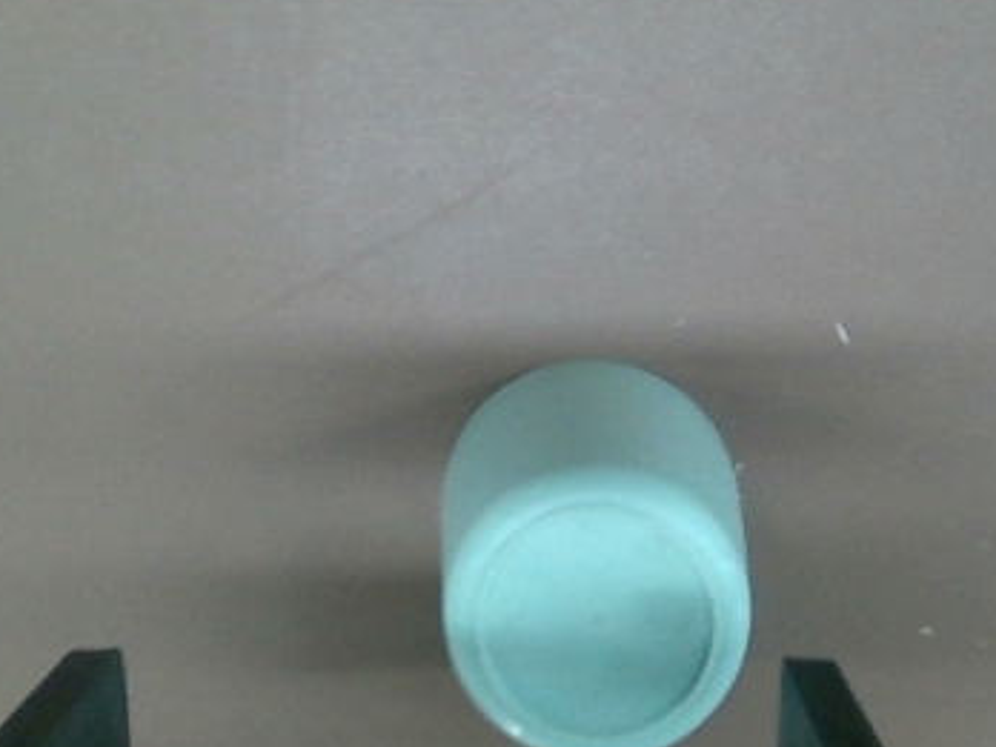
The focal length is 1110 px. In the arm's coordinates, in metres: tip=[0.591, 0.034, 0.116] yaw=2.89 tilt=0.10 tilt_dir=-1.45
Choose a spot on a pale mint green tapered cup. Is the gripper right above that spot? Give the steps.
Pale mint green tapered cup: at (596, 599)
Where the gripper would land: (483, 606)
Error right in the image ≈ 0.021 m
Error up in the image ≈ 0.001 m
Image right, in the arm's axes = (cos(yaw), sin(yaw)) = (cos(2.89), sin(2.89)) = (-0.969, 0.249)
Image up, in the arm's axes = (-sin(yaw), cos(yaw)) = (-0.249, -0.969)
Move = error right × image right + error up × image up = 0.021 × (-0.969, 0.249) + 0.001 × (-0.249, -0.969) = (-0.021, 0.004) m
Target = tip + move = (0.591, 0.034) + (-0.021, 0.004) = (0.570, 0.038) m
Distance to move = √((-0.021)² + 0.004²) = 0.021 m
Lined up (within 0.02 m)? 0.021 ≥ 0.02, so no
